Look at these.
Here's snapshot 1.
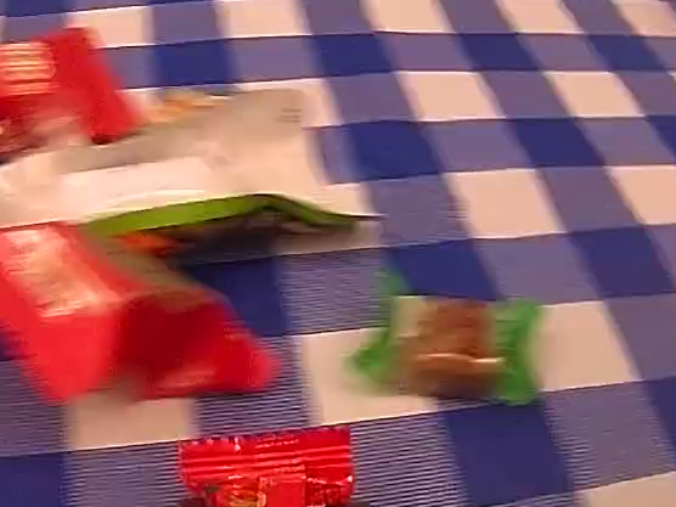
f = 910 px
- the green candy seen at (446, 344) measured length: 1.6 inches
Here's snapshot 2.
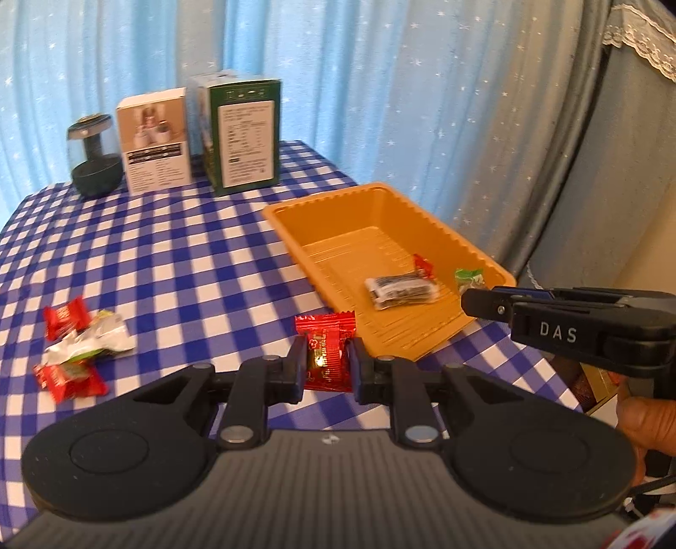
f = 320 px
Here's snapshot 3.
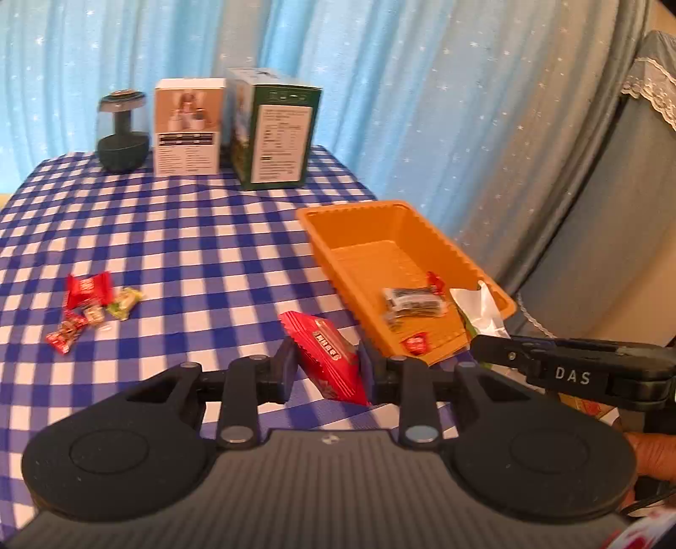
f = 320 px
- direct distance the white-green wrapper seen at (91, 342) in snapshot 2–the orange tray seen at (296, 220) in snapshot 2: 11.9 inches
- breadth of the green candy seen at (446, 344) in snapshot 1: 0.9 inches
